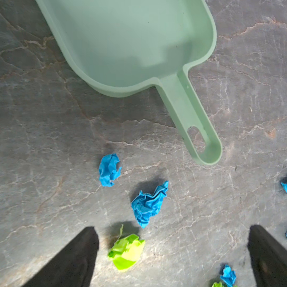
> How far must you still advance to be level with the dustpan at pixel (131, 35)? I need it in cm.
13.3 cm
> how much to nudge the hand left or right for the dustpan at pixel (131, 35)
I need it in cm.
left by 3.3 cm
